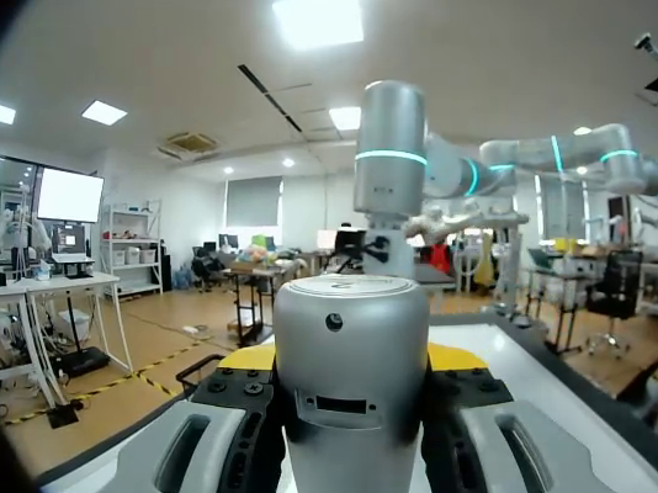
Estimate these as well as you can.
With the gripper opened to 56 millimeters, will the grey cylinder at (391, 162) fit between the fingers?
No

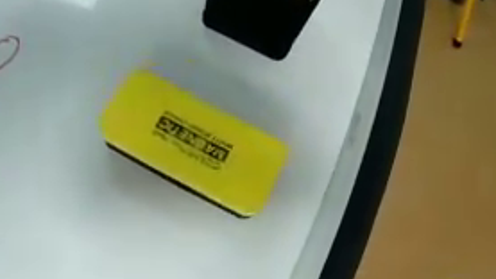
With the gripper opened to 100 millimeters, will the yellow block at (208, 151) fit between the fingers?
Yes

